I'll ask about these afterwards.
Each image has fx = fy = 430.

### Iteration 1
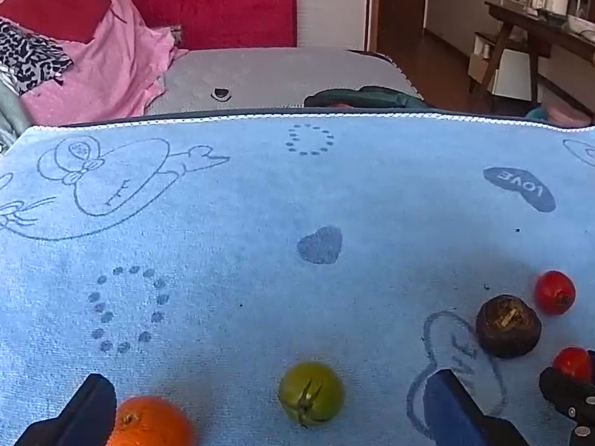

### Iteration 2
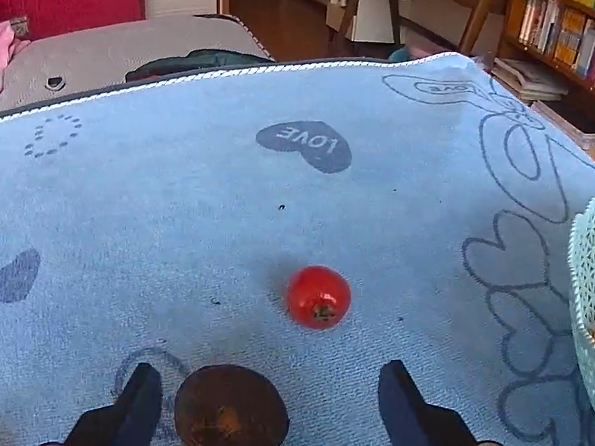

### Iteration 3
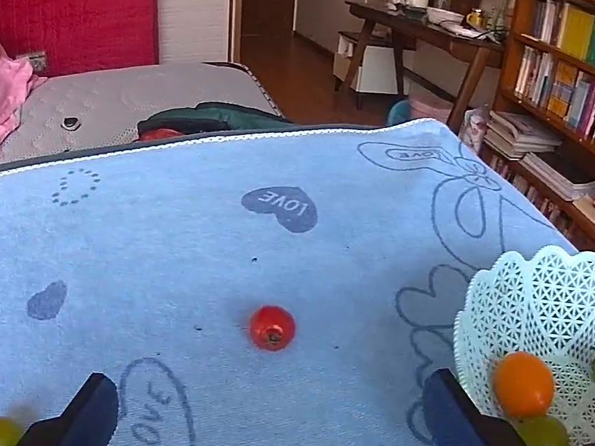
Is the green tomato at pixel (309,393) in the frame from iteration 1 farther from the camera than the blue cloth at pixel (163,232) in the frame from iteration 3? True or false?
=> False.
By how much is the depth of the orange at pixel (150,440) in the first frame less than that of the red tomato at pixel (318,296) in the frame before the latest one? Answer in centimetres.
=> 3.3 cm.
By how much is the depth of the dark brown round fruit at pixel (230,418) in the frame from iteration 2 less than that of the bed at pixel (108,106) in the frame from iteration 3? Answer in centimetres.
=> 137.7 cm.
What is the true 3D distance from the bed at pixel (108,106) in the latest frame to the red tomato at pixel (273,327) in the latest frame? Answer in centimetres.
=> 154.6 cm.
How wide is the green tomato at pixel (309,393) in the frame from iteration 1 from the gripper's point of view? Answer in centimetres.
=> 2.8 cm.
